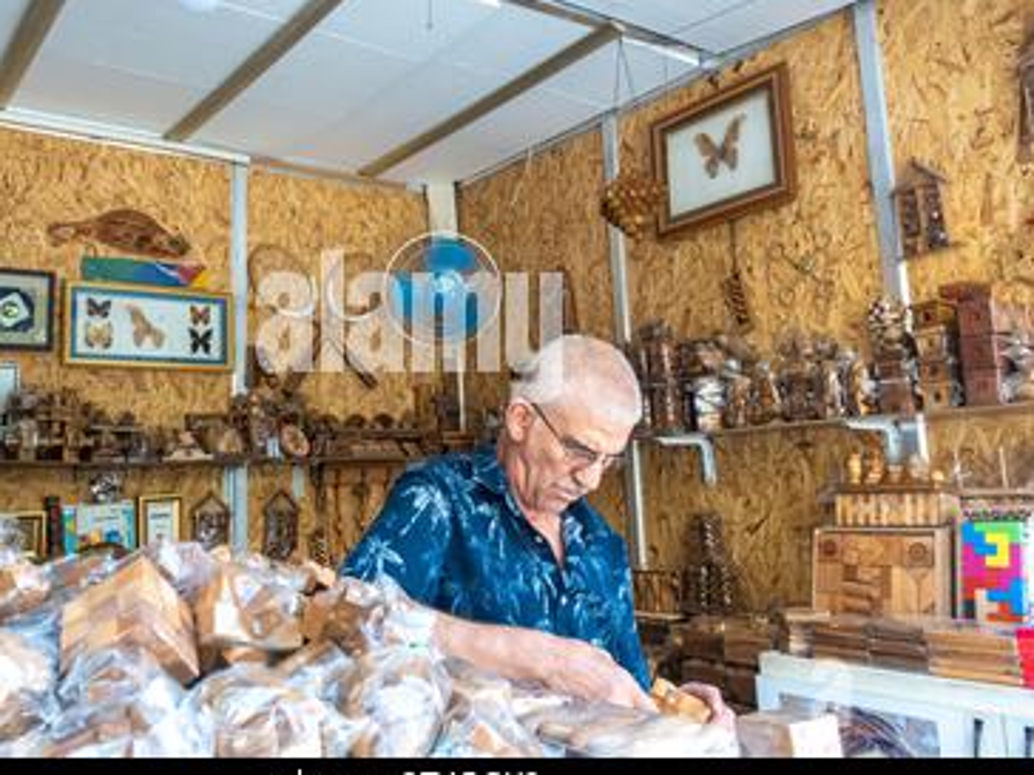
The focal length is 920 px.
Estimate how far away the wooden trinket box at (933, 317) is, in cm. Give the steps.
Endpoints: (912, 315), (956, 315)
Physical size ~ 13.6 cm
Size in the image = 956 - 912 = 44 px
Depth = focal length * physical size / size in the image = 920 * 13.6 / 44 = 284.4 cm
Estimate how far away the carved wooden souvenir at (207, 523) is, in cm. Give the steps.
Endpoints: (210, 492), (210, 547)
Physical size ~ 26.4 cm
Size in the image = 547 - 492 = 55 px
Depth = focal length * physical size / size in the image = 920 * 26.4 / 55 = 441.6 cm
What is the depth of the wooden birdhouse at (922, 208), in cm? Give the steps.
Endpoints: (915, 159), (925, 254)
Physical size ~ 31.9 cm
Size in the image = sqrt((925 - 915)**2 + (254 - 159)**2) = 96 px
Depth = focal length * physical size / size in the image = 920 * 31.9 / 96 = 305.7 cm
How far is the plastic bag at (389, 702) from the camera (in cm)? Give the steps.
Endpoints: (340, 692), (452, 692)
Physical size ~ 8.3 cm
Size in the image = 452 - 340 = 112 px
Depth = focal length * physical size / size in the image = 920 * 8.3 / 112 = 68.2 cm
